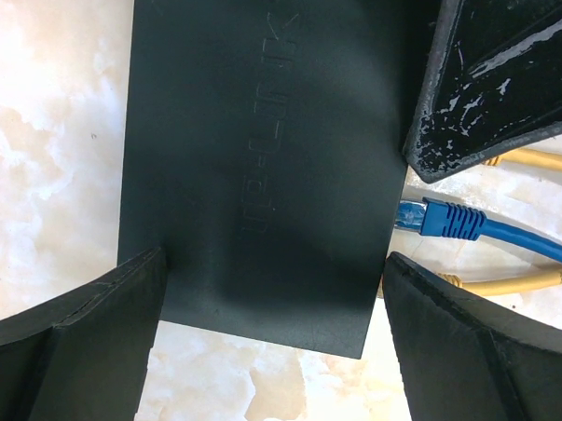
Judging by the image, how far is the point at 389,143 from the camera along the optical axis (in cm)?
13.5

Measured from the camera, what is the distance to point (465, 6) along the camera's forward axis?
96 millimetres

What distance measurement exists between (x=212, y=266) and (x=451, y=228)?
90 mm

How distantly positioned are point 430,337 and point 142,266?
3.37 inches

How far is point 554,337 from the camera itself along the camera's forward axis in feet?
0.245

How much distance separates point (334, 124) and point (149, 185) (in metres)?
0.069

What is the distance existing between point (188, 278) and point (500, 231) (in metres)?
0.118

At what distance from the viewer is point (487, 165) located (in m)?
0.158

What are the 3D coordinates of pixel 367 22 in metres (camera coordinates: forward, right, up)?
(0.127, 0.027, 0.059)

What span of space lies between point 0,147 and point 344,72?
0.151 meters

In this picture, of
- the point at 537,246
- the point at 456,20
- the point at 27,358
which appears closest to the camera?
the point at 27,358

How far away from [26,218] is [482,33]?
7.50 inches

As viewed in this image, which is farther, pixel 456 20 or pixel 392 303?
pixel 392 303

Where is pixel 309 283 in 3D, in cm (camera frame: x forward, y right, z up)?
(14.9, 1.0, -2.7)

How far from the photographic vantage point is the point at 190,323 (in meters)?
0.156

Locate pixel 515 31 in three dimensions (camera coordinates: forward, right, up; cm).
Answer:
(9.4, 5.4, 4.2)

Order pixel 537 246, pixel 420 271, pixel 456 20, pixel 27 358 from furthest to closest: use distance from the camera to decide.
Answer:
pixel 537 246
pixel 420 271
pixel 456 20
pixel 27 358

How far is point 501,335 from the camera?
0.246 ft

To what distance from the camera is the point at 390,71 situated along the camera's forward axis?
130 mm

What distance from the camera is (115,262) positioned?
0.182 metres

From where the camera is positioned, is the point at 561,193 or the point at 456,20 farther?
the point at 561,193

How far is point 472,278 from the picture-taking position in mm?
170

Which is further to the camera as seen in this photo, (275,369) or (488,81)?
(275,369)
